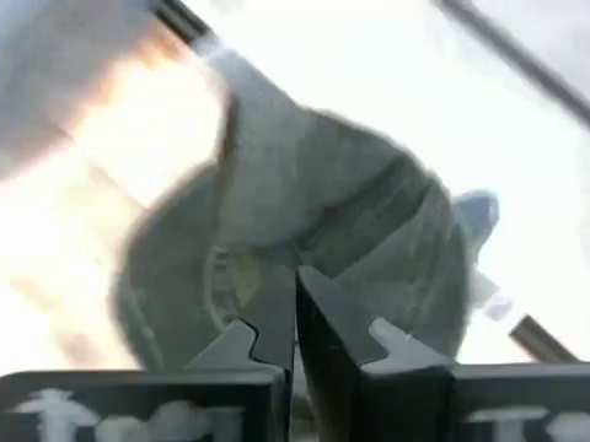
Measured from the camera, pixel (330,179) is 25 centimetres away.
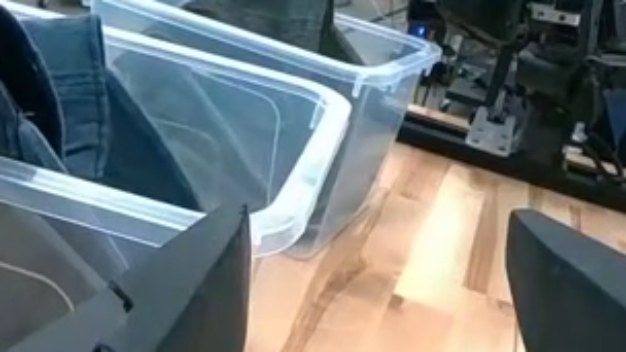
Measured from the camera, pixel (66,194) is 20 centimetres away.
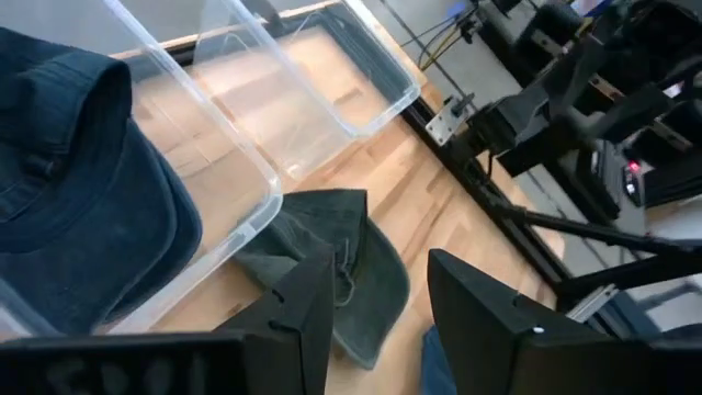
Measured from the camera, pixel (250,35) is 36 centimetres away.
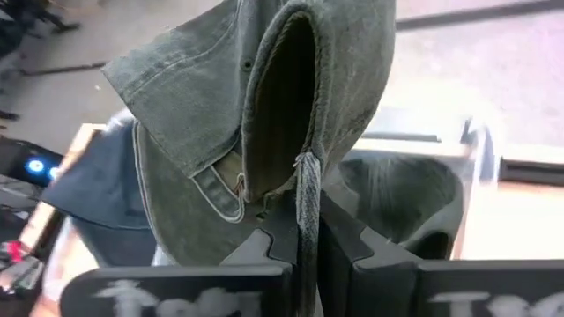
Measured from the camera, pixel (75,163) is 36 centimetres away.
